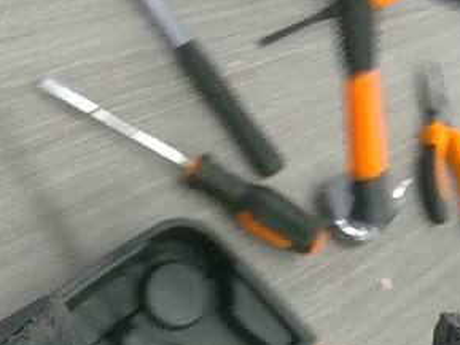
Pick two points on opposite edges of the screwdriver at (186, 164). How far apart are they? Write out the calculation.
True span: about 19.7 cm
Edges: (48, 77), (319, 247)
Span in the image = sqrt((319 - 48)^2 + (247 - 77)^2) = 320 px
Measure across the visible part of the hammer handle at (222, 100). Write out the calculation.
True span: about 10.8 cm
Edges: (182, 43), (274, 172)
Span in the image = sqrt((274 - 182)^2 + (172 - 43)^2) = 158 px
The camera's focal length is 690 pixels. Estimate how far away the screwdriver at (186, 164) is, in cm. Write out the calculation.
Depth = focal length * true span / span in the image = 690 * 19.7 / 320 = 42.5 cm
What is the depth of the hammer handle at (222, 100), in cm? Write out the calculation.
Depth = focal length * true span / span in the image = 690 * 10.8 / 158 = 47.2 cm
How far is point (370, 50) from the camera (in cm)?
20.4
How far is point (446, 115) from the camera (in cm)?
60.1
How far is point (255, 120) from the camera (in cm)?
49.0
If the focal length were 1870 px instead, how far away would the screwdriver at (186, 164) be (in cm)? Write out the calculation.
Depth = focal length * true span / span in the image = 1870 * 19.7 / 320 = 115.1 cm
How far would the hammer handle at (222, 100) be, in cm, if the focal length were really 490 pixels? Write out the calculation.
Depth = focal length * true span / span in the image = 490 * 10.8 / 158 = 33.5 cm
